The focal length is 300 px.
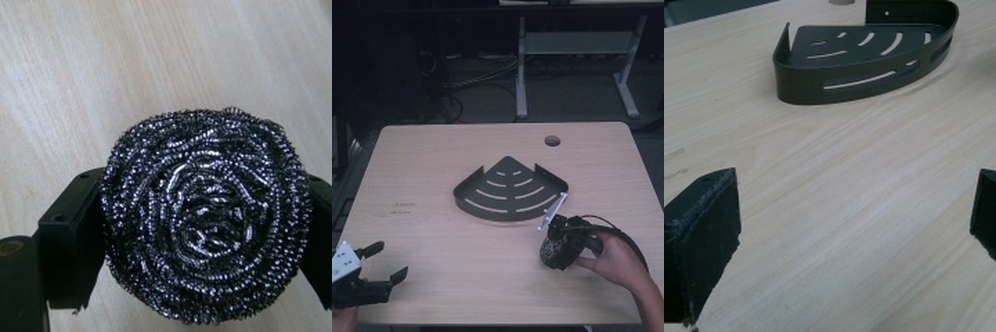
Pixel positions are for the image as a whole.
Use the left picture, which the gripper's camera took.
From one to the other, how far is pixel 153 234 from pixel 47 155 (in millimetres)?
89

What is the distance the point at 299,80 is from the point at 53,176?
0.382 feet

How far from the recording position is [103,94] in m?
0.135

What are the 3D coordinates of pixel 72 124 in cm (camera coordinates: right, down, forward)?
(-4.2, -1.9, 13.5)

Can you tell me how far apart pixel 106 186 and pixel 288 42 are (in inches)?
4.26

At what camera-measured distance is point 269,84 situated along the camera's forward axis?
13.1 centimetres

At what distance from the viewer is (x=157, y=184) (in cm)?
6.5

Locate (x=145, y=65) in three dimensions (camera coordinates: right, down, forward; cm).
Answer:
(-0.9, -4.5, 13.4)

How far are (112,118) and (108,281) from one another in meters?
0.072

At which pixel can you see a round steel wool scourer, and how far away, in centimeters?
(206, 213), 6.4 centimeters

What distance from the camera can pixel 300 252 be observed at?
68 mm

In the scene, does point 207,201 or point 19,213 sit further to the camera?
point 19,213

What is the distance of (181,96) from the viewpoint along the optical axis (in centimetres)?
13.3

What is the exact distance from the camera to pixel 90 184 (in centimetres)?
8.1

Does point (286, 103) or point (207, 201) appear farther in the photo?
point (286, 103)

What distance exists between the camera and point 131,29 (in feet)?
0.442

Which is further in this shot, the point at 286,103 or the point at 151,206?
the point at 286,103

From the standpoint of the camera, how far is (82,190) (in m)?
0.078
